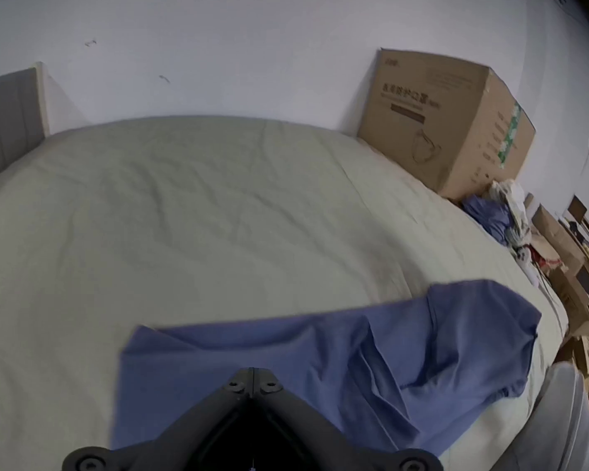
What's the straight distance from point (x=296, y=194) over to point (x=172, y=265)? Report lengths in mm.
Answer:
241 millimeters
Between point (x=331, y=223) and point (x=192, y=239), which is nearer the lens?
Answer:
point (x=192, y=239)
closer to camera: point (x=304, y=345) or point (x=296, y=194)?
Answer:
point (x=304, y=345)
